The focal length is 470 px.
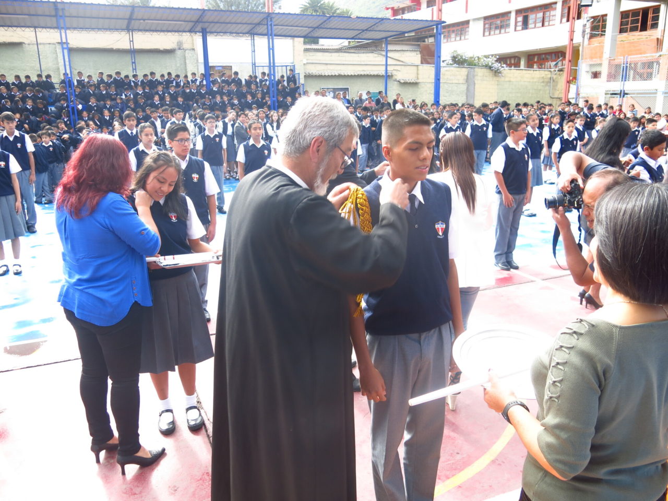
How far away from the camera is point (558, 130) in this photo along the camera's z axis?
13641mm

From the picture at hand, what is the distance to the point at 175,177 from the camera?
2766 mm

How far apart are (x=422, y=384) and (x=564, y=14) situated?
38144 millimetres

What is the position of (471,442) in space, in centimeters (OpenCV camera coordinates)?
(83, 116, 283)

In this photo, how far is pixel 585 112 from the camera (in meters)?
16.4

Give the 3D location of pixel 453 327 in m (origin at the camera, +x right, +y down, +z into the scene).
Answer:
(0.58, 0.37, 2.28)

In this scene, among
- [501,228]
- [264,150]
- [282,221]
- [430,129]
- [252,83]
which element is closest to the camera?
[282,221]

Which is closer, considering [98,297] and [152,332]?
[98,297]

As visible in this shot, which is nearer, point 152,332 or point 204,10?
point 152,332

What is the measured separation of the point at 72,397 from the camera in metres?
3.32

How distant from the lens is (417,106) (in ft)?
74.9

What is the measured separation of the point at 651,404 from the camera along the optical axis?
1062mm

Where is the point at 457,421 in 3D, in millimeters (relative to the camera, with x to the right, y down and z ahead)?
(801, 1108, 3039)

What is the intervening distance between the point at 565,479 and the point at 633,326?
1.30ft

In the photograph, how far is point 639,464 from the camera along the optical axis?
1130 mm

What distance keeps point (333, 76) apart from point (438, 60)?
930 cm

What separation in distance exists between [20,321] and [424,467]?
4.27 metres

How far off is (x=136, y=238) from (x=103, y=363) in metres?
0.74

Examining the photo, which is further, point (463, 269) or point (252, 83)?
point (252, 83)

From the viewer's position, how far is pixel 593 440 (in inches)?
44.0

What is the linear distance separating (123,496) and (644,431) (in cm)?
242

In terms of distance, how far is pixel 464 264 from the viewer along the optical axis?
321 centimetres

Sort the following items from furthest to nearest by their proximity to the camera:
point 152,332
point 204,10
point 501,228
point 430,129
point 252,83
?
point 252,83 → point 204,10 → point 501,228 → point 152,332 → point 430,129
